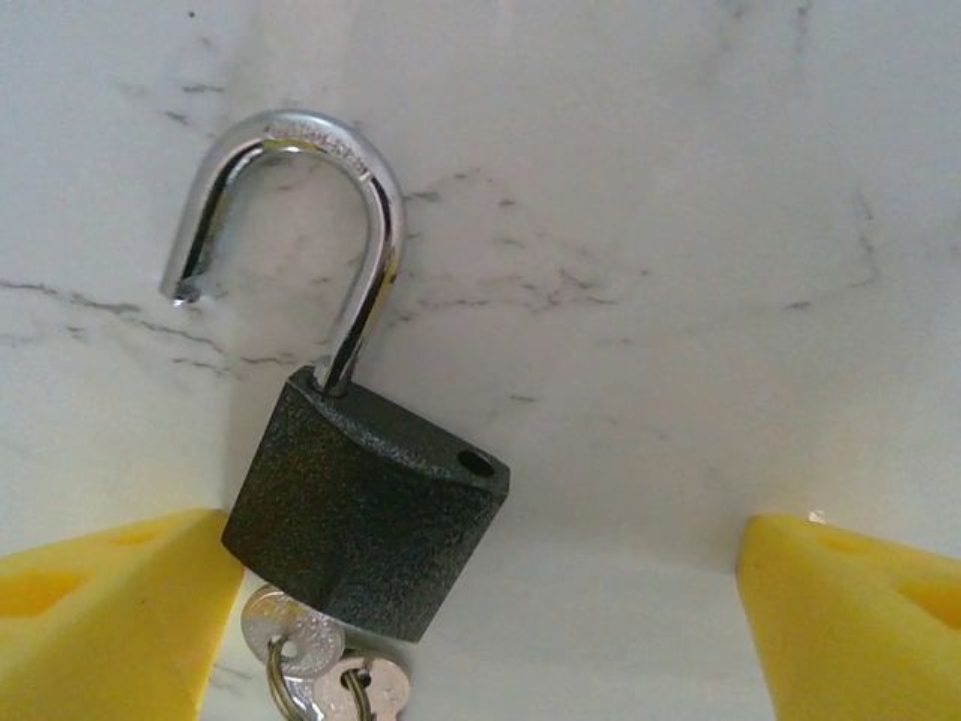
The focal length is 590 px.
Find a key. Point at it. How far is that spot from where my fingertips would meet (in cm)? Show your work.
Where the fingertips would meet: at (484, 541), depth: about 9.5 cm
Key: at (385, 679), depth: about 10.0 cm
Ahead = object depth - fingertip depth = 10.0 - 9.5 = 0.5 cm
Right of the fingertips: about -1.7 cm
Down from the fingertips: about 2.6 cm
Straight-line distance = sqrt(ahead^2 + right^2 + down^2) = sqrt(0.5^2 + (-1.7)^2 + 2.6^2) = 3.1 cm
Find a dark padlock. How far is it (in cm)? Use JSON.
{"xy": [365, 506], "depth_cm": 7.5}
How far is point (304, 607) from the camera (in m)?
0.09
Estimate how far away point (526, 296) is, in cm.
7.9
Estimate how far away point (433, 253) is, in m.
0.08
